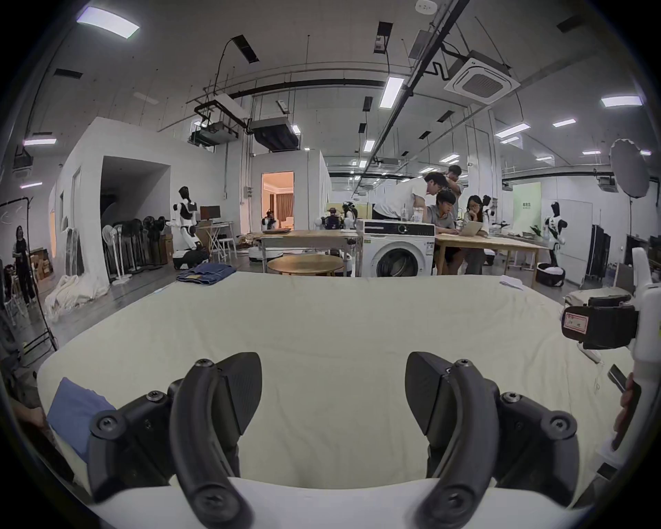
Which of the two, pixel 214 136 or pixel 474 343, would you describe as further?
pixel 214 136

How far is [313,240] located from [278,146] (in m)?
5.312

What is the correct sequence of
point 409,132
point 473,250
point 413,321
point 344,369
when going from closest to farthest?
point 344,369 < point 413,321 < point 473,250 < point 409,132

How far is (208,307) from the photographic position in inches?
23.11

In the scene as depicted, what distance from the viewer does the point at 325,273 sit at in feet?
5.594

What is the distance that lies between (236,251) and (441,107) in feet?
26.834

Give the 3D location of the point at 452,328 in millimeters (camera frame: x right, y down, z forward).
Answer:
(354, 184, 485)

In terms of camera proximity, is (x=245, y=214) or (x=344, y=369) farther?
(x=245, y=214)

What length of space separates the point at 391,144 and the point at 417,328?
9939 mm

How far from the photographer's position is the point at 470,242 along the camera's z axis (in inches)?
54.46

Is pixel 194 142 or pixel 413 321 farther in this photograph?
pixel 194 142

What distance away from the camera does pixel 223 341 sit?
42.5 centimetres

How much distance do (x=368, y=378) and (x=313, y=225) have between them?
20.175 feet

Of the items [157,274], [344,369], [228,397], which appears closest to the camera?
[228,397]

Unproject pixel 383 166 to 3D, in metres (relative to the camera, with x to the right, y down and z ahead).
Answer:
(2.359, -4.476, 7.969)

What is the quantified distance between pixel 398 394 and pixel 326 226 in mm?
2653

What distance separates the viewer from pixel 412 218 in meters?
1.608

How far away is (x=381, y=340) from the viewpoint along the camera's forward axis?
45.8 cm

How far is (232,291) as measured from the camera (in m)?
0.743

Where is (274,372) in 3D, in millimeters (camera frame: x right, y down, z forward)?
(-114, 216, 346)

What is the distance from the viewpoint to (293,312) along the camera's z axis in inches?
23.86

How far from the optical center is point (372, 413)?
0.256m

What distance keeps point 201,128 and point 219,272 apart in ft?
17.949
